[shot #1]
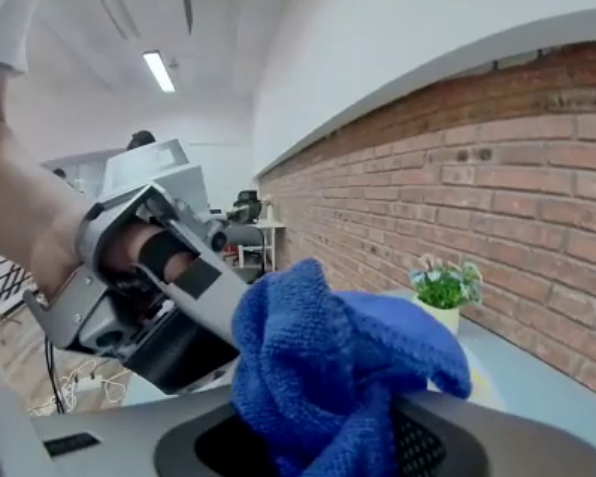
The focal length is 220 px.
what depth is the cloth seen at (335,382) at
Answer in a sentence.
From the lens, the cloth seen at (335,382) is about 7.0 centimetres away.
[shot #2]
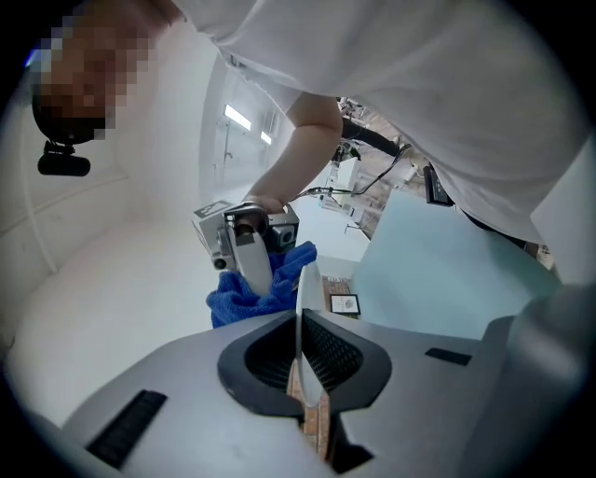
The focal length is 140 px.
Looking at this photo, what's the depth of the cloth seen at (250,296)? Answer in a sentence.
In this image, the depth of the cloth seen at (250,296) is roughly 11.9 centimetres.
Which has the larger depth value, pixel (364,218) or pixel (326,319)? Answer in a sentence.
Between pixel (326,319) and pixel (364,218), the one that lies farther from the camera is pixel (364,218).
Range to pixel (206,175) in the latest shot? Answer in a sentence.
The camera is separated from pixel (206,175) in the latest shot by 101.6 centimetres.
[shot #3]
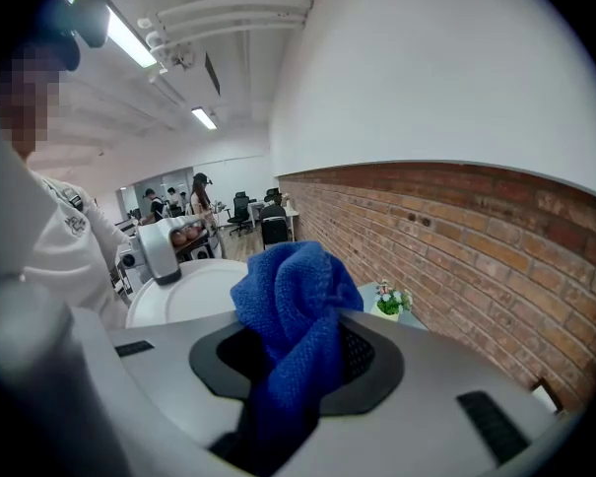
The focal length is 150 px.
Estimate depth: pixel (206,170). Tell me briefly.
Measured from the camera, pixel (206,170) is 387.9 centimetres away.
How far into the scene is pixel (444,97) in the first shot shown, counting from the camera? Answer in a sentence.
From where the picture was taken, pixel (444,97) in the first shot shown is about 55.0 centimetres away.
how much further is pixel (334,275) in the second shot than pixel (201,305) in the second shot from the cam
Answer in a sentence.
Seen from the camera, pixel (334,275) in the second shot lies further off than pixel (201,305) in the second shot by about 58.6 centimetres.
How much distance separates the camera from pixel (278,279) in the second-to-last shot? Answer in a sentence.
Pixel (278,279) in the second-to-last shot has a depth from the camera of 13.6 centimetres.
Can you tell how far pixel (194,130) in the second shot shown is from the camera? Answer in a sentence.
Pixel (194,130) in the second shot shown is at a depth of 75.5 centimetres.
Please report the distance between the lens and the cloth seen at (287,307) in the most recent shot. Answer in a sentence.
The range from the camera to the cloth seen at (287,307) in the most recent shot is 7.8 centimetres.
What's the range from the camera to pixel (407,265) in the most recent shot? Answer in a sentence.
Looking through the camera, pixel (407,265) in the most recent shot is about 58.7 centimetres away.
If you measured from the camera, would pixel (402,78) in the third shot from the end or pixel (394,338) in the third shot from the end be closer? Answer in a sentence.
Of pixel (402,78) in the third shot from the end and pixel (394,338) in the third shot from the end, nearest the camera position is pixel (394,338) in the third shot from the end.
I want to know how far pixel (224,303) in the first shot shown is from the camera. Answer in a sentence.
In camera coordinates, pixel (224,303) in the first shot shown has a depth of 10.5 centimetres.
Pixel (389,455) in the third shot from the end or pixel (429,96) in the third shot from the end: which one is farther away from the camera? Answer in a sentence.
For pixel (389,455) in the third shot from the end versus pixel (429,96) in the third shot from the end, the deeper object is pixel (429,96) in the third shot from the end.
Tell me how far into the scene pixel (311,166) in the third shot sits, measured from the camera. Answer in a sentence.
The camera sees pixel (311,166) in the third shot at a depth of 119.1 centimetres.
